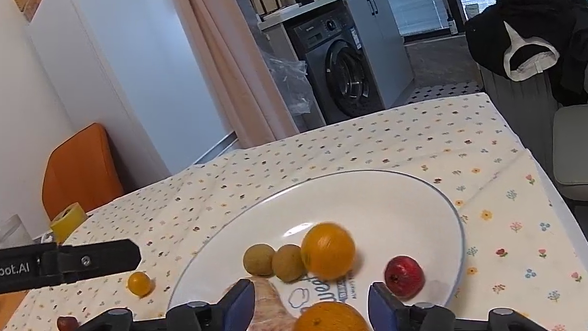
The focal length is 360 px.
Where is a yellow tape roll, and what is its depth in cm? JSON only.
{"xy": [73, 216], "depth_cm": 59.2}
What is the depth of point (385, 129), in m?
0.448
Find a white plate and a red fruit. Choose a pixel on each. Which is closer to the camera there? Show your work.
White plate: at (392, 214), depth ≈ 26.4 cm
Red fruit: at (403, 276), depth ≈ 20.4 cm
Compare the depths: 20.4 < 26.4
Closer: red fruit
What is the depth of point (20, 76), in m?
1.063
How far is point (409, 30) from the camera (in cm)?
252.9
